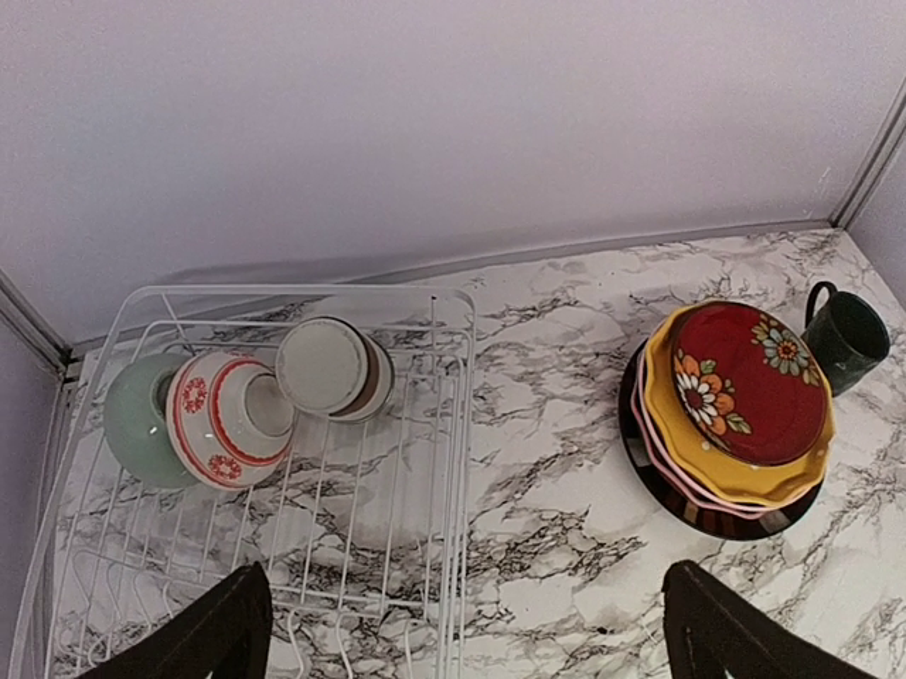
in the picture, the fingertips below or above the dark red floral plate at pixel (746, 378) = below
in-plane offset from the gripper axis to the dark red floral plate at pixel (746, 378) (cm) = 25 to the right; 8 down
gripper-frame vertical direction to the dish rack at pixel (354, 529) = down
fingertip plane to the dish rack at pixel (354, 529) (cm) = 21
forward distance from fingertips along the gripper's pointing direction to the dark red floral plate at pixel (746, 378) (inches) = 10
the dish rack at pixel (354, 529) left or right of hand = left
